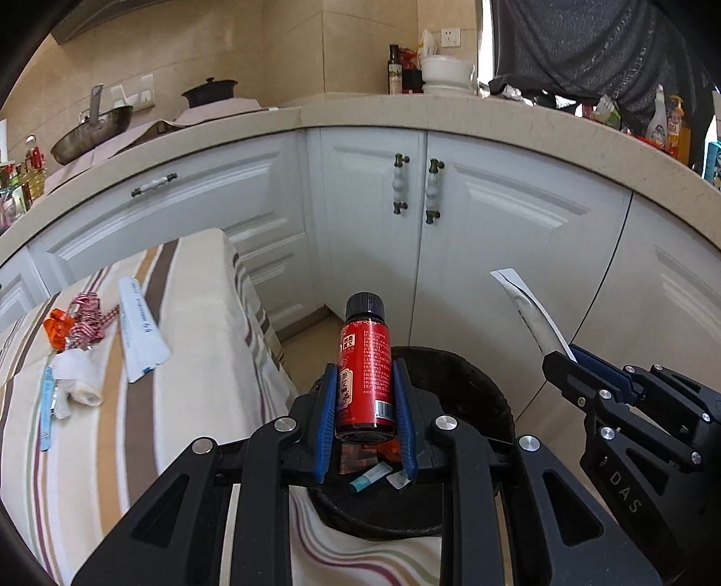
The vector from the surface at 331,103 to the surface at 184,204 has a length of 414 mm.
The z-distance from the camera to the surface at 331,103 is 491 mm.
Between the surface at 405,521 and the surface at 577,453, the more distant from the lens is the surface at 577,453.
The estimated depth of the surface at 546,322 from the camera is 138 mm.
